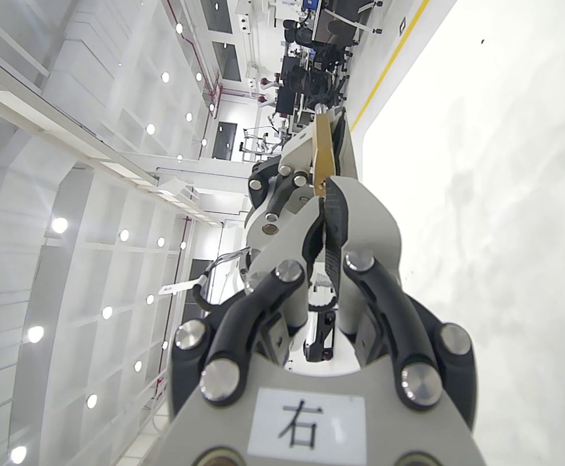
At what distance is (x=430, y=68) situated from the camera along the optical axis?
1.133 feet

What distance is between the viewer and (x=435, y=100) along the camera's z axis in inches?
13.11

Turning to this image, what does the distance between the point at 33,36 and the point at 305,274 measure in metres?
4.271

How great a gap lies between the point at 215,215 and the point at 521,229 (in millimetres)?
6461

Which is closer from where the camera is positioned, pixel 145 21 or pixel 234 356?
pixel 234 356

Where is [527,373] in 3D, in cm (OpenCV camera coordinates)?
(19.2, 11.3, 20.2)

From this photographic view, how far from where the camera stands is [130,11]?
346.9 cm

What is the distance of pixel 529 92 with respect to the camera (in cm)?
19.1

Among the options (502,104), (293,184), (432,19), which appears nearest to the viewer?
(293,184)

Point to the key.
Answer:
(318, 189)

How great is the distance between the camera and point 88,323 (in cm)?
413.4

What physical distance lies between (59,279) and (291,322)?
4.315 meters

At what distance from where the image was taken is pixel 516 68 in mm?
202

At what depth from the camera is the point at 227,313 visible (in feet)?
0.259

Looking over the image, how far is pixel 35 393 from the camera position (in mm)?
3326

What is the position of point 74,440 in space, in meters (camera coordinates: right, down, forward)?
(-2.853, 2.856, 4.014)

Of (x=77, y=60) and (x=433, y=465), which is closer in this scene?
(x=433, y=465)

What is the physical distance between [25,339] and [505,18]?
175.59 inches
